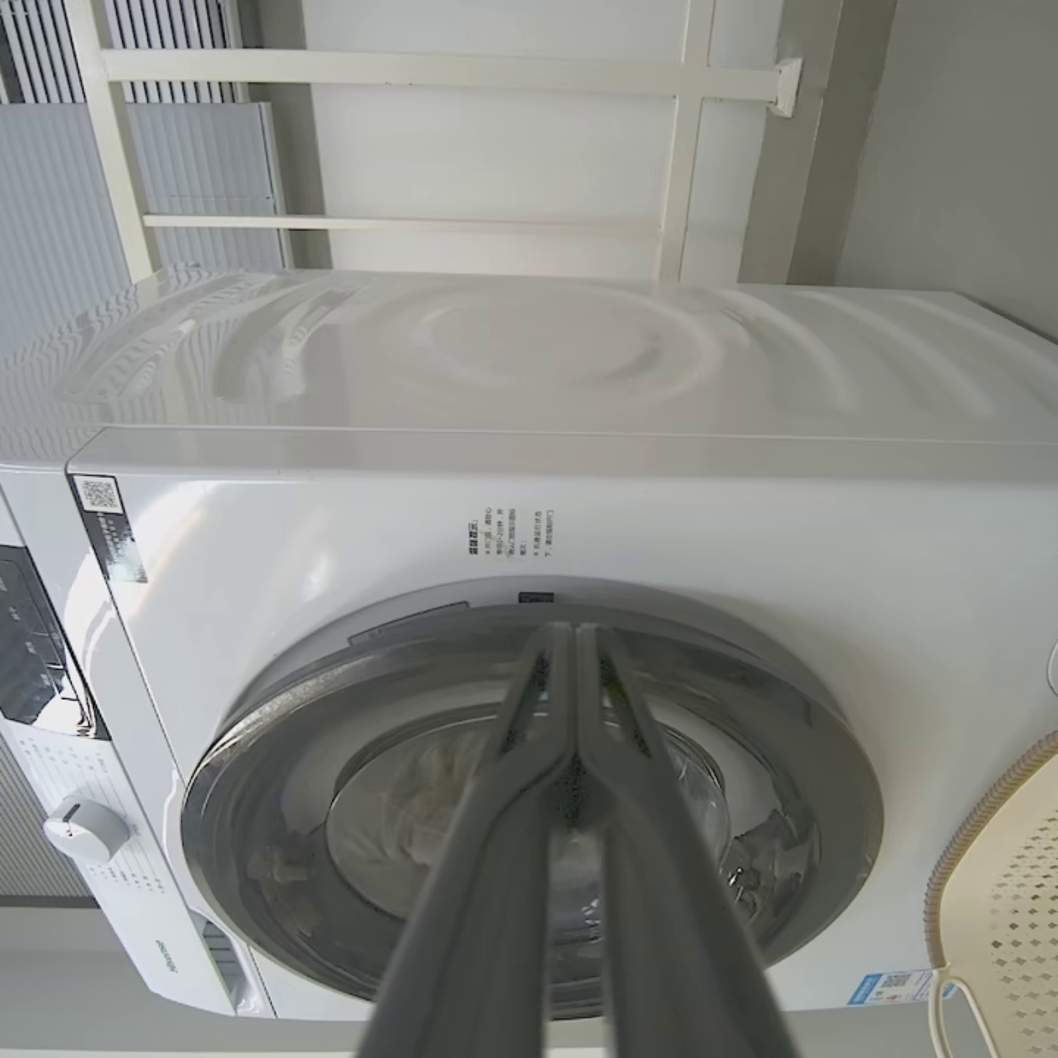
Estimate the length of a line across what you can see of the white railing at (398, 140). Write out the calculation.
Actual size ≈ 75.6 cm
Opposite edges: (97, 140), (697, 140)
Size in pixels = 697 − 97 = 600 px
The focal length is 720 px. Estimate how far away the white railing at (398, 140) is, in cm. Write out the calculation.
Distance = focal length × actual size ÷ size in pixels = 720 × 75.6 ÷ 600 = 90.7 cm
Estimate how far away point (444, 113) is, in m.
0.975
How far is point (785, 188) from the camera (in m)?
0.991
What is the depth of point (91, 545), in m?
0.354
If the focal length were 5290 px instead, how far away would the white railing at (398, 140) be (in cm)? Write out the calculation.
Distance = focal length × actual size ÷ size in pixels = 5290 × 75.6 ÷ 600 = 666.5 cm
